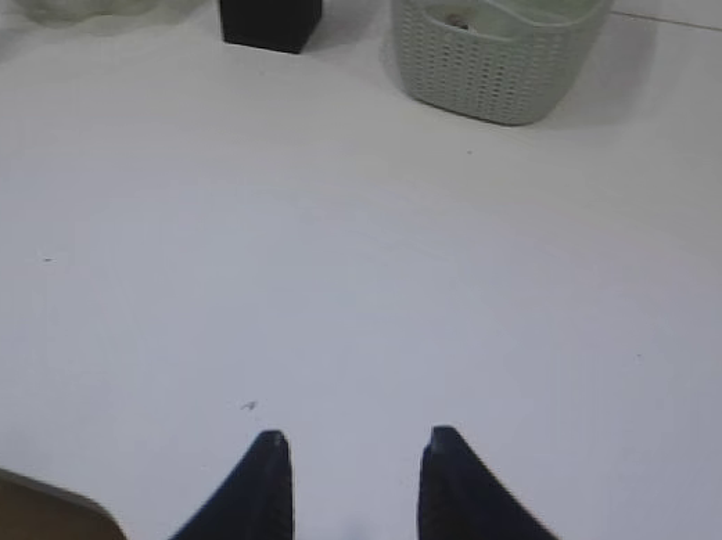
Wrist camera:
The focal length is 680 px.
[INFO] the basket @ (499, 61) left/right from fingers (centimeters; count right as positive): 11.1
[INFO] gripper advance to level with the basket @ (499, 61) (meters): 0.404
